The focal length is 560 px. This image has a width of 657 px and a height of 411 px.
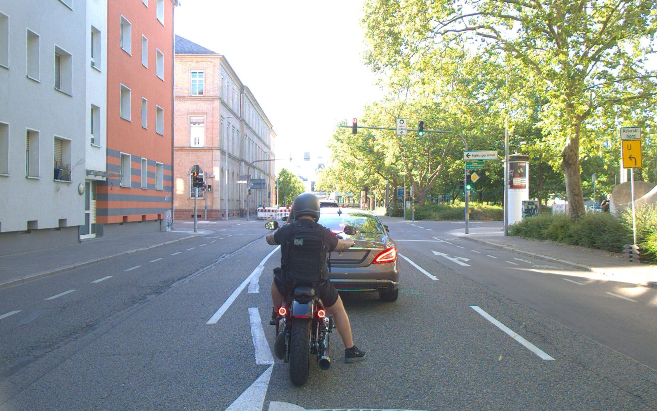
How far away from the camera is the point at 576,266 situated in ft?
49.3

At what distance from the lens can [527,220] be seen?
2450cm

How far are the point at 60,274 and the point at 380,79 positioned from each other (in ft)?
44.5

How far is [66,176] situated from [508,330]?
52.1 ft

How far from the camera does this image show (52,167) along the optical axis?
1735 centimetres

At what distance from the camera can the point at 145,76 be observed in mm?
26430

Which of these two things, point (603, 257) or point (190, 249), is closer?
point (603, 257)

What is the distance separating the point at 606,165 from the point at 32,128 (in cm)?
2010

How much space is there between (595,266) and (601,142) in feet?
47.6

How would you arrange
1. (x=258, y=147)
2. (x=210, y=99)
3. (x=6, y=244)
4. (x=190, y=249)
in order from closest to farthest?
1. (x=6, y=244)
2. (x=190, y=249)
3. (x=210, y=99)
4. (x=258, y=147)

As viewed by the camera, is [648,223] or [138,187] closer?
[648,223]

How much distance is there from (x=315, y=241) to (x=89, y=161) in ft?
58.0

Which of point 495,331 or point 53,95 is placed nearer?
point 495,331

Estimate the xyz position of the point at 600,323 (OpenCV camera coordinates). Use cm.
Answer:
(367, 151, 747)

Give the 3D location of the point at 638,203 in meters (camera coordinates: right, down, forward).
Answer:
(9.88, -0.07, 17.63)

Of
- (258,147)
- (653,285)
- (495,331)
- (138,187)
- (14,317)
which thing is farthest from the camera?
(258,147)

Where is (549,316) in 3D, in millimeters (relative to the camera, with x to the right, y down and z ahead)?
(3154, 1507, 7917)

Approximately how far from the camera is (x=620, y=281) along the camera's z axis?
1187 cm

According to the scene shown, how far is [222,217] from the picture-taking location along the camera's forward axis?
48662 millimetres

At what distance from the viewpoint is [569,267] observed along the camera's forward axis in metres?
14.5

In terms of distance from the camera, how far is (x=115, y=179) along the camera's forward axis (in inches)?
892

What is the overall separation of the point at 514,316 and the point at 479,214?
45.6 metres

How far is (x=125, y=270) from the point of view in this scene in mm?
13354
